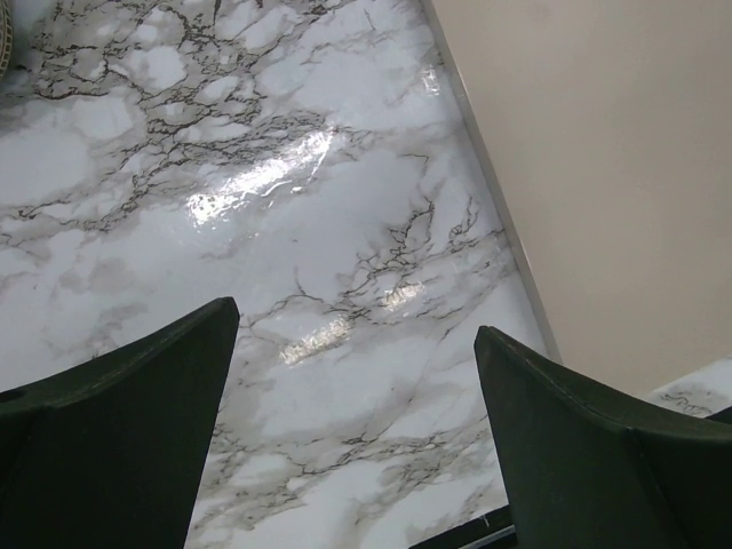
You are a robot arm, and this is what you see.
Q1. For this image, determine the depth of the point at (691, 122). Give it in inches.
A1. 10 inches.

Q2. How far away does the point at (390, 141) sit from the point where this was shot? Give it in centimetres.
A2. 26 centimetres.

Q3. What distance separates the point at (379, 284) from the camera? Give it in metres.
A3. 0.28 metres.

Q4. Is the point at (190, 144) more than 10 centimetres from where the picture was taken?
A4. Yes.

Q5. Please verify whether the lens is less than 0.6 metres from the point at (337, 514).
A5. Yes.

